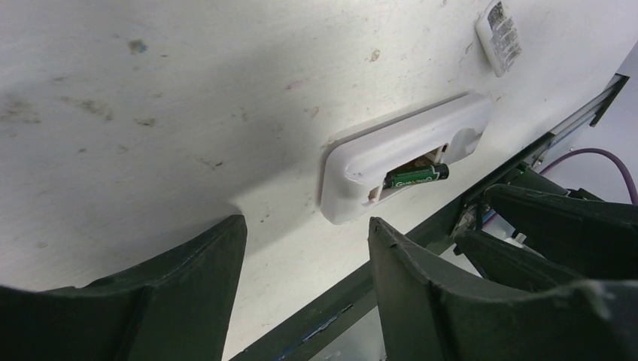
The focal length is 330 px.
### Sideways move to line up with the battery, please. [cm] Use a full sentence.
Lining my fingers up with the battery takes a sideways move of 7.3 cm to the right.

### How far ahead of the fingertips, along the gripper's axis, is the battery in cm? Use a full sentence.
Along the tool axis, the battery sits beyond the tool tip by 4.4 cm.

